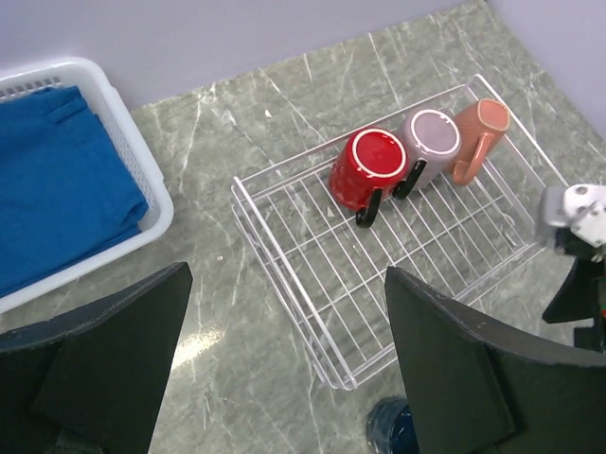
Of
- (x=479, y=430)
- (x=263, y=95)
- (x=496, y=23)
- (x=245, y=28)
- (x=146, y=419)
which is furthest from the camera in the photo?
(x=496, y=23)

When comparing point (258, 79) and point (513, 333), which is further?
point (258, 79)

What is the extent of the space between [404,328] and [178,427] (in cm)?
41.4

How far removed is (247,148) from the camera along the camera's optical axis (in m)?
0.579

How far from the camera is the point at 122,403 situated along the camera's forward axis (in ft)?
0.313

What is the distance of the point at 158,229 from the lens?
1.324 ft

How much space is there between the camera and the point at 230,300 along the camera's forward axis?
496mm

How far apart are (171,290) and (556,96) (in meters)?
0.902

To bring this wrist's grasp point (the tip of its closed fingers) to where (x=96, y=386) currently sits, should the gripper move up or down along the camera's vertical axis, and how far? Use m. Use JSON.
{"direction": "down", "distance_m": 0.018}

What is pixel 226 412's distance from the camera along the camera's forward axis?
1.474 ft

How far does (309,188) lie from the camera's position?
0.574 meters

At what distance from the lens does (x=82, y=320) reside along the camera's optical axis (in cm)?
8.7

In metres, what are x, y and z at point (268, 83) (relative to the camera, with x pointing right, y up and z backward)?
(-0.057, 0.248, -0.629)

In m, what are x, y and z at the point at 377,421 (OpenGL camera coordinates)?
(0.090, -0.229, -0.438)

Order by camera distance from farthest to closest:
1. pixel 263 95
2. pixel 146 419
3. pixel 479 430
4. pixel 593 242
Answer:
pixel 263 95, pixel 593 242, pixel 146 419, pixel 479 430

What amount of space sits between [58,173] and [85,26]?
0.179m

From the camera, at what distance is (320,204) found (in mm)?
569

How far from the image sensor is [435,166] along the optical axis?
49.3cm

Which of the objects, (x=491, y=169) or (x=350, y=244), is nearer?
(x=350, y=244)

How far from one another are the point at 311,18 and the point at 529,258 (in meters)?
0.534

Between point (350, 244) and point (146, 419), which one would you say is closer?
point (146, 419)

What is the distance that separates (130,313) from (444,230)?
56.7 centimetres

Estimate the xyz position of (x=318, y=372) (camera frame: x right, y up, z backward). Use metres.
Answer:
(0.022, -0.186, -0.482)

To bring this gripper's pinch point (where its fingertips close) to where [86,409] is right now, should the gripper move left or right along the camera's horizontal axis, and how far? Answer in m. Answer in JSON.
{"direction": "left", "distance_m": 0.041}

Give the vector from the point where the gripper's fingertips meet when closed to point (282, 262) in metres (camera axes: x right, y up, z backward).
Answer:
(-0.021, -0.029, -0.375)

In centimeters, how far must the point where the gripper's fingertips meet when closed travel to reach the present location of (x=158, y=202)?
31.4

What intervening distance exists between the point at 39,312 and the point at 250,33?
19.04 inches
